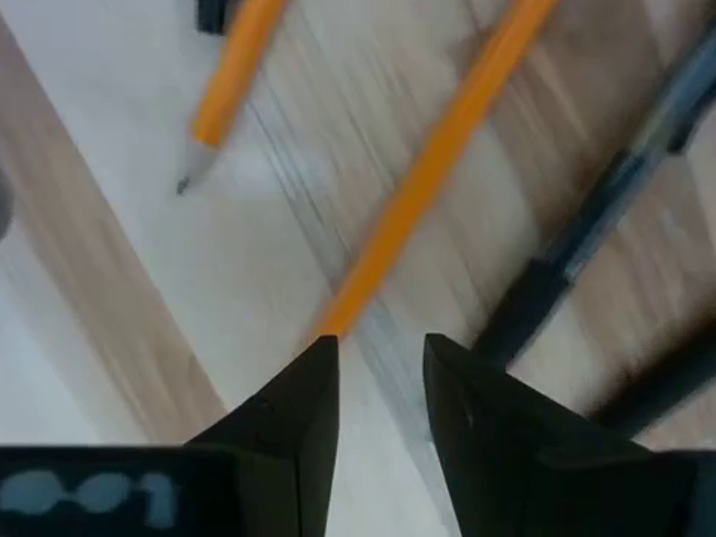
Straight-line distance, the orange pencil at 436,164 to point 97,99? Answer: 8.6 cm.
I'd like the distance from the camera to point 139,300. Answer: 13.3 cm.
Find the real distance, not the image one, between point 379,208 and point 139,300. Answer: 7.2 cm.
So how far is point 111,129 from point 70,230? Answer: 3.1 cm.
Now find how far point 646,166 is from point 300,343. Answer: 9.4 cm.
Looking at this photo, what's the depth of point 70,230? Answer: 12.9 cm.
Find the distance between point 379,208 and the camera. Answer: 12.0 cm.
